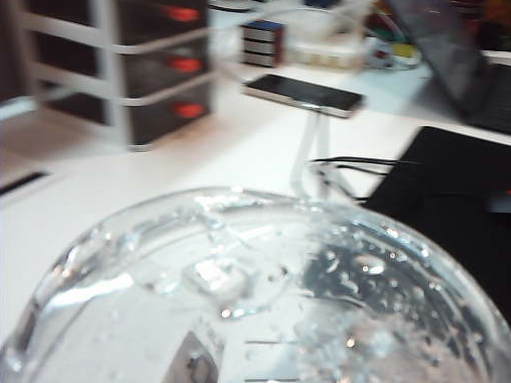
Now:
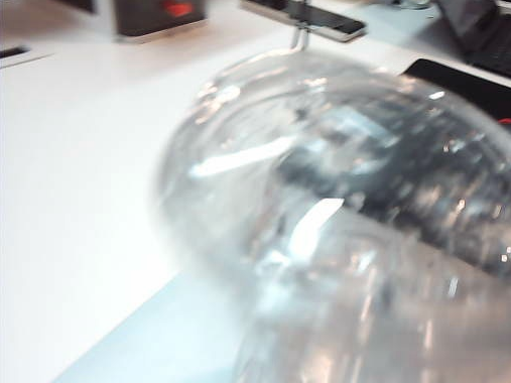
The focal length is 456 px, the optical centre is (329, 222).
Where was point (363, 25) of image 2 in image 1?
[361, 97]
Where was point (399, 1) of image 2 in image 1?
[391, 65]
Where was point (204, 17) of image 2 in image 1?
[211, 111]
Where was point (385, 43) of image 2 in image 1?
[385, 114]
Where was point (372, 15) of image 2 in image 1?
[367, 83]
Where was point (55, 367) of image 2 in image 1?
out of view
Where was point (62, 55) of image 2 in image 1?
[83, 173]
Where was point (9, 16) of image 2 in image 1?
[24, 134]
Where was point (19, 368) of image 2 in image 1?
out of view
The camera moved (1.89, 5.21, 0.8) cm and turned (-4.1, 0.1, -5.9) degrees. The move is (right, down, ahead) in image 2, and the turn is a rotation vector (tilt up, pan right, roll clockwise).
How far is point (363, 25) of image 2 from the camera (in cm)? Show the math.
Same point in image 1: (361, 97)
Lens distortion: small
Corrected for the turn = (361, 97) rotated by (4.1, -0.1, 5.9) degrees = (376, 65)
Disparity in y = 65 - 25 = 40 px
Pixels from centre = 65 - 222 = -157 px
Depth = (focal length * move down - pixels from centre * move ahead) / disparity = (456 * 5.21 - (-157) * 0.8) / 40 = (2375.76 - (-125.6)) / 40 = 2501.36 / 40 = 62.5 cm
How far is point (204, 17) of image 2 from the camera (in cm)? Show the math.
Same point in image 1: (211, 111)
Lens distortion: small
Corrected for the turn = (211, 111) rotated by (4.1, -0.1, 5.9) degrees = (222, 64)
Disparity in y = 64 - 17 = 47 px
Pixels from centre = 64 - 222 = -158 px
Depth = (focal length * move down - pixels from centre * move ahead) / disparity = (456 * 5.21 - (-158) * 0.8) / 47 = (2375.76 - (-126.4)) / 47 = 2502.16 / 47 = 53.2 cm
